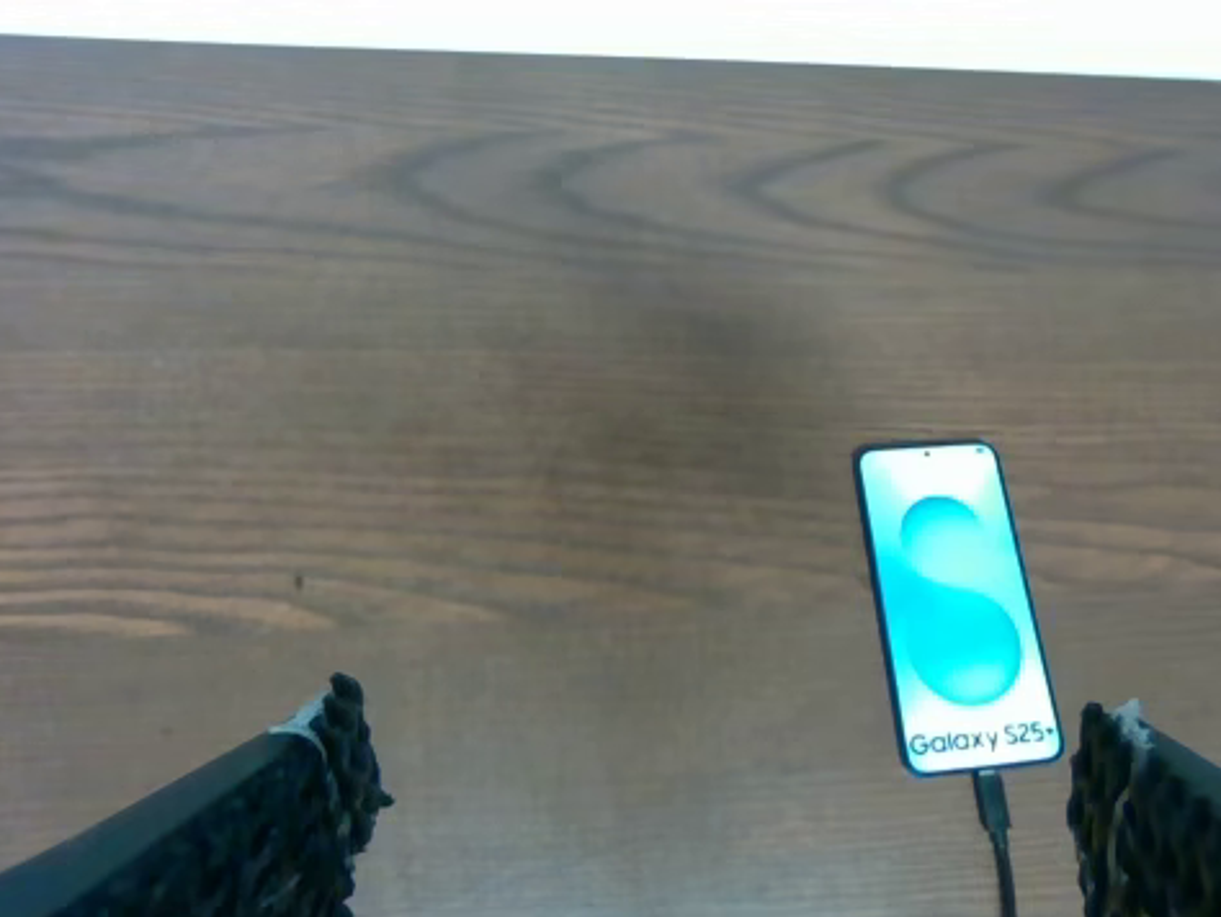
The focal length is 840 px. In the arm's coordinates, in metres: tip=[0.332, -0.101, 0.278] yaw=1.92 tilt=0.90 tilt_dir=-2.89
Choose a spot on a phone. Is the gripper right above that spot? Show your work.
Phone: pixel (974, 712)
Where the gripper would land: (643, 825)
Offset right in the image ≈ 0.147 m
Offset up in the image ≈ 0.049 m
Image right, in the arm's axes = (cos(yaw), sin(yaw)) = (cos(1.92), sin(1.92)) = (-0.342, 0.940)
Image up, in the arm's axes = (-sin(yaw), cos(yaw)) = (-0.940, -0.342)
Move = offset right × image right + offset up × image up = 0.147 × (-0.342, 0.940) + 0.049 × (-0.940, -0.342) = (-0.096, 0.121) m
New position = tip + move = (0.332, -0.101) + (-0.096, 0.121) = (0.236, 0.020) m
Length of the move = √((-0.096)² + 0.121²) = 0.154 m
Lined up (within 0.02 m)? 0.154 ≥ 0.02, so no
